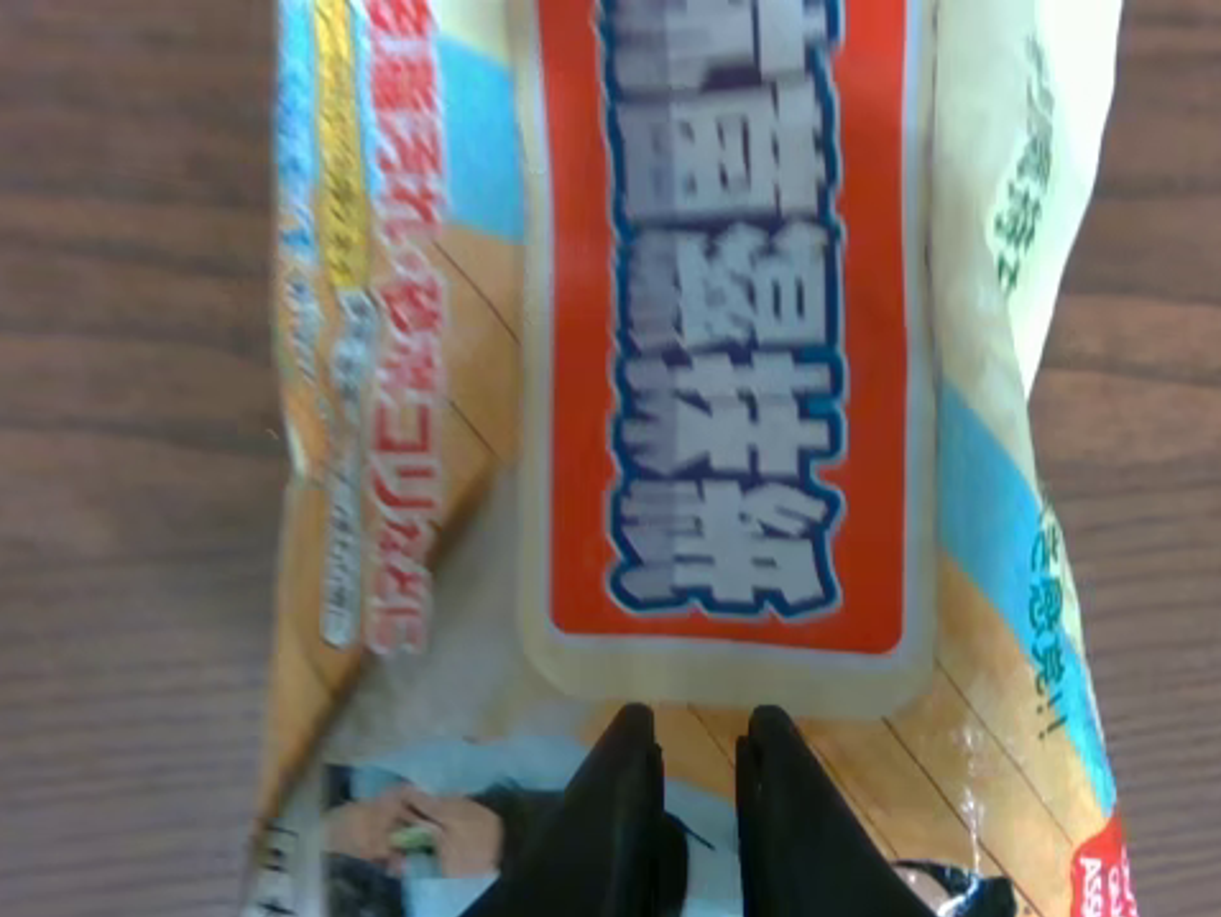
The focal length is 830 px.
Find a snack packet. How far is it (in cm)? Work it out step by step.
Pixel: (678, 226)
Opposite edges: (295, 459), (1033, 459)
Apparent size = 1033 - 295 = 738 px
True size ~ 8.8 cm
Depth = focal length * true size / apparent size = 830 * 8.8 / 738 = 9.9 cm
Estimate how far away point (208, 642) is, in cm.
12.5
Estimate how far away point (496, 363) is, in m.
0.10
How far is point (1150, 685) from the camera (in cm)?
14.9
